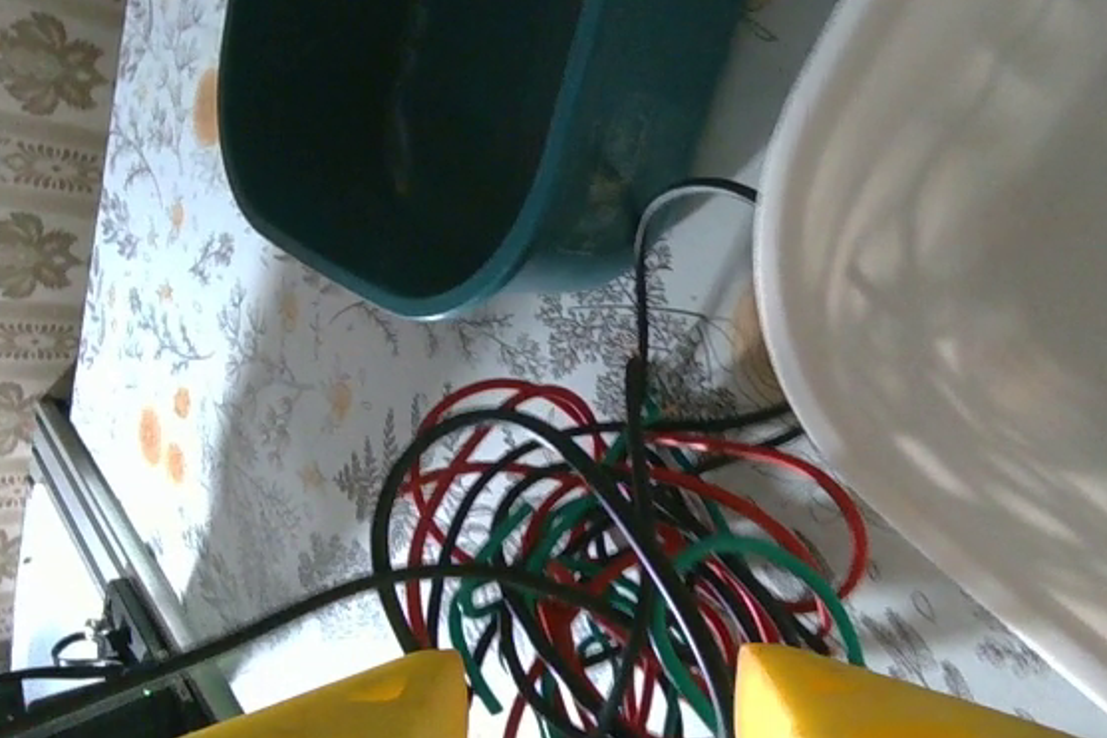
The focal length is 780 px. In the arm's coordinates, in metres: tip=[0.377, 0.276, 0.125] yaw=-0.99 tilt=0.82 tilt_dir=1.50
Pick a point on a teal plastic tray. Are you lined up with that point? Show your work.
Teal plastic tray: pixel (460, 90)
Where the gripper would land if lowered straight down: (910, 545)
Error right in the image ≈ -0.145 m
Error up in the image ≈ 0.143 m
Image right, in the arm's axes = (cos(yaw), sin(yaw)) = (cos(-0.99), sin(-0.99)) = (0.549, -0.836)
Image up, in the arm's axes = (-sin(yaw), cos(yaw)) = (0.836, 0.549)
Move = error right * image right + error up * image up = -0.145 * (0.549, -0.836) + 0.143 * (0.836, 0.549) = (0.040, 0.200) m
New position = tip + move = (0.377, 0.276) + (0.040, 0.200) = (0.417, 0.476) m
Distance to move = sqrt(0.040^2 + 0.200^2) = 0.204 m
Lined up (within 0.02 m)? 0.204 >= 0.02, so no
